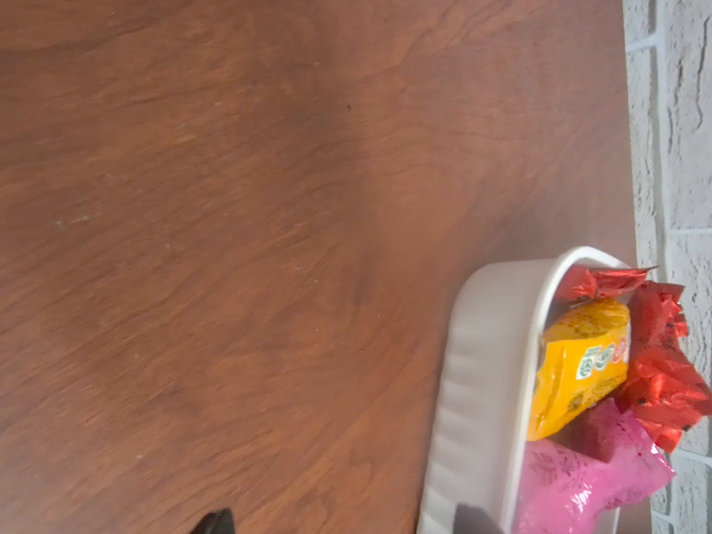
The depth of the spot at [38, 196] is 124 mm.
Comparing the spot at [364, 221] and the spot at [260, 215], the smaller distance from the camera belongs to the spot at [260, 215].
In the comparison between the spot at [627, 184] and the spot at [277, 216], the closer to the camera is the spot at [277, 216].
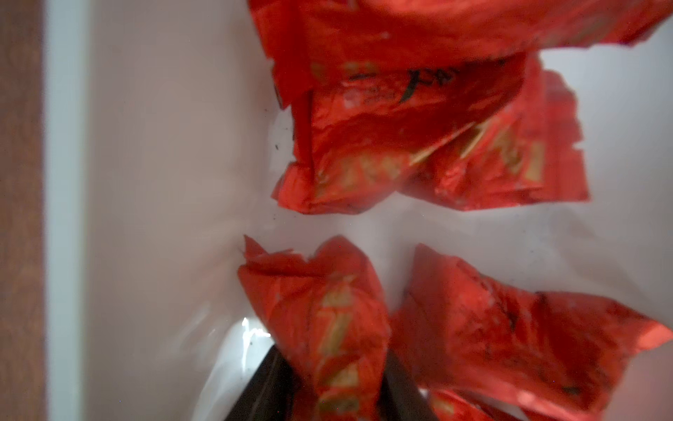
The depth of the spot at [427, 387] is 79 mm.
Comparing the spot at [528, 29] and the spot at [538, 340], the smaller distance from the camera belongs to the spot at [528, 29].
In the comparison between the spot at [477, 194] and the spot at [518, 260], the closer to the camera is the spot at [477, 194].
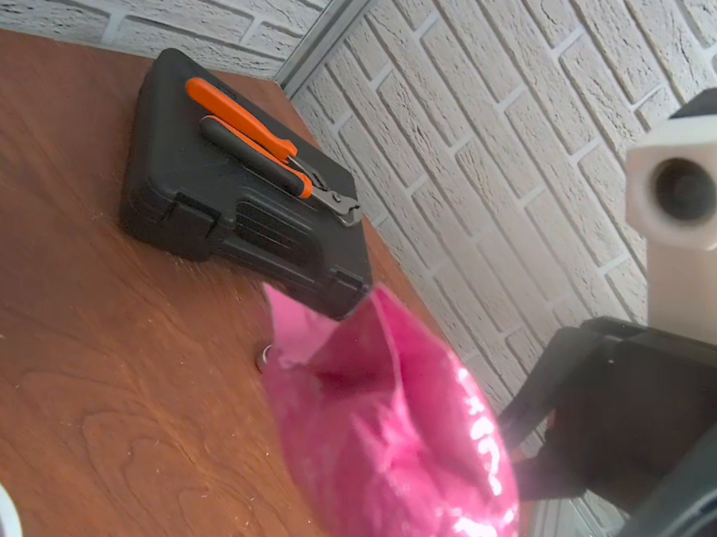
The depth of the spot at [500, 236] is 659 mm.
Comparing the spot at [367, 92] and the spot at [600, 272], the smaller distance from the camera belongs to the spot at [600, 272].
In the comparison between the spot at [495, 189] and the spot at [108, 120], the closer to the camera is the spot at [108, 120].
